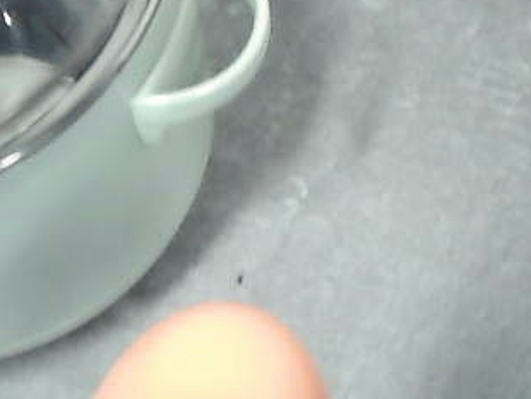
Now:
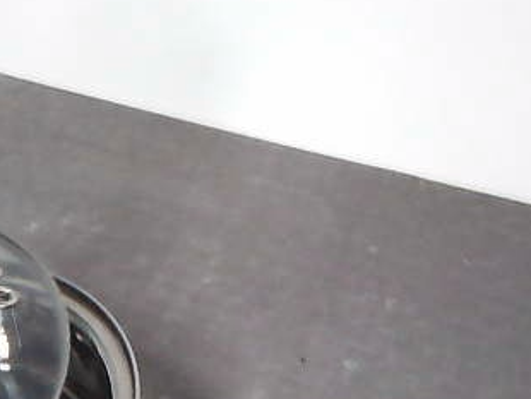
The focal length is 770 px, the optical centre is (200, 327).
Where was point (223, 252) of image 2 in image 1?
out of view
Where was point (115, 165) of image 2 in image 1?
out of view
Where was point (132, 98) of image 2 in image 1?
out of view
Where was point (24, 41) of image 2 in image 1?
out of view
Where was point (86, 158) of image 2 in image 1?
out of view
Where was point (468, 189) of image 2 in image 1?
out of view
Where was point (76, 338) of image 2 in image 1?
out of view
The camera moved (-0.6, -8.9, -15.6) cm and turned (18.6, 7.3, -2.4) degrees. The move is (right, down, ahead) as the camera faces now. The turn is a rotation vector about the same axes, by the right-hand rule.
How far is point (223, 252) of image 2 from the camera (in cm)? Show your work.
Match in image 1: out of view, so can't triangulate
Depth ~ 73.5 cm
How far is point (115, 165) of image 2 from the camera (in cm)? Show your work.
Match in image 1: out of view, so can't triangulate
Depth ~ 81.6 cm
